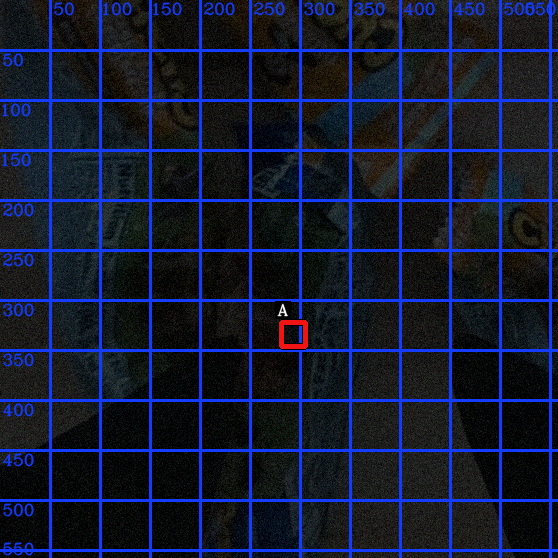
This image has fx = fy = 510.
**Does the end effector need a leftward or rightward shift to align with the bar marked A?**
I'd say left.

